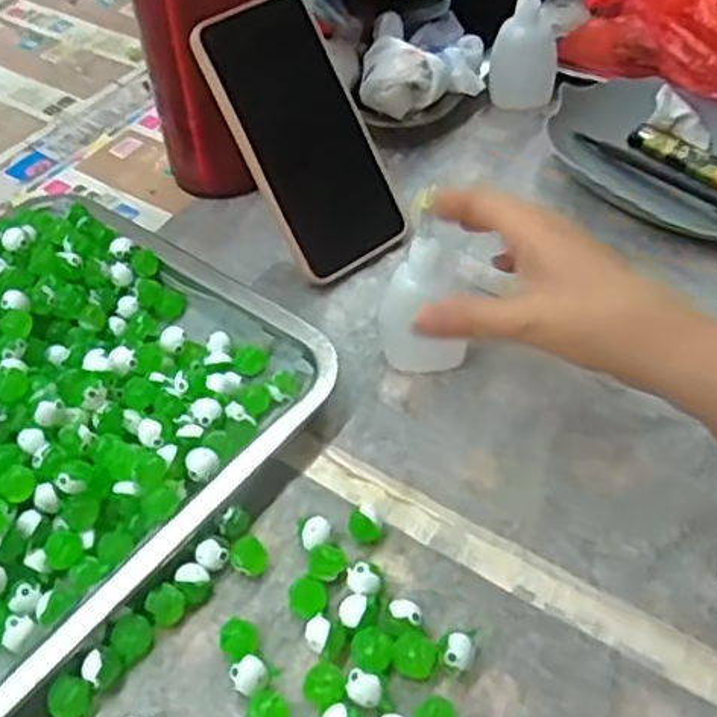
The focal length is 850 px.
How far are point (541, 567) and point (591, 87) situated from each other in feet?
1.141

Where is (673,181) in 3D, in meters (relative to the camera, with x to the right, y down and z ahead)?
(0.190, -0.109, 0.526)

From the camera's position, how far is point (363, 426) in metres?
0.431

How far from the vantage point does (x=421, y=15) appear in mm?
578

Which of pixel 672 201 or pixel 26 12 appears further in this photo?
pixel 26 12

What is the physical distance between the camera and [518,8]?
564mm

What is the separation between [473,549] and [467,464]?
43 mm

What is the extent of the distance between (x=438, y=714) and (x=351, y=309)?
22.1 centimetres

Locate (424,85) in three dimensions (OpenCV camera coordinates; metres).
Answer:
(0.044, -0.183, 0.559)

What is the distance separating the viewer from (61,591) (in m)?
0.364

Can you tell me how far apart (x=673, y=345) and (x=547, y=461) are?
0.083m

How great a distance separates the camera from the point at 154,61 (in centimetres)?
50.7

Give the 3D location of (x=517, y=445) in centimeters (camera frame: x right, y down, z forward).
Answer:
(7.4, 4.0, 42.2)

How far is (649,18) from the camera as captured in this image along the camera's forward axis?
22.00 inches

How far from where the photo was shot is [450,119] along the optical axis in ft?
1.924

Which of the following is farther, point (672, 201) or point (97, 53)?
point (97, 53)

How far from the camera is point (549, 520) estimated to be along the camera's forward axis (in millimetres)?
396

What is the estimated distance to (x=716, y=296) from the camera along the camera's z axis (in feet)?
1.563

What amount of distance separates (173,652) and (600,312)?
8.98 inches

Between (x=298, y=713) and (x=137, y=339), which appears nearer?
(x=298, y=713)

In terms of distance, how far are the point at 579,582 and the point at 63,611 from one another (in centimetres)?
21.5

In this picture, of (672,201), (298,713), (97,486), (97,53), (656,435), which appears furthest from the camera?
(97,53)

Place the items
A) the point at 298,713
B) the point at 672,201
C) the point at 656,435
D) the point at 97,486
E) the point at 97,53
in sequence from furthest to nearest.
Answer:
the point at 97,53 > the point at 672,201 > the point at 656,435 > the point at 97,486 > the point at 298,713
